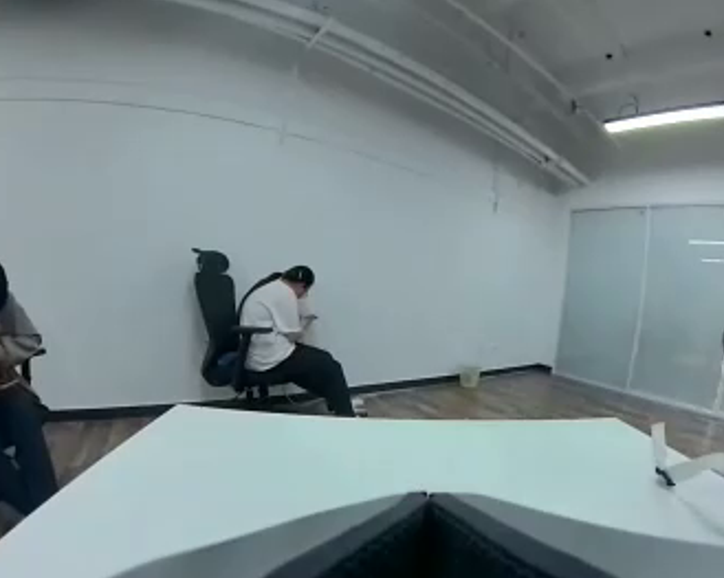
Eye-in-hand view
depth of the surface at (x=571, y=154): 4.01 m.
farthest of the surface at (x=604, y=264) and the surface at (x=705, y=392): The surface at (x=604, y=264).
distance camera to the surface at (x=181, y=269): 2.18 m.
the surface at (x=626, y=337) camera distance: 3.21 m.
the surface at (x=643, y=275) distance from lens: 3.11 m.
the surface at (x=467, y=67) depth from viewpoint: 3.07 m.
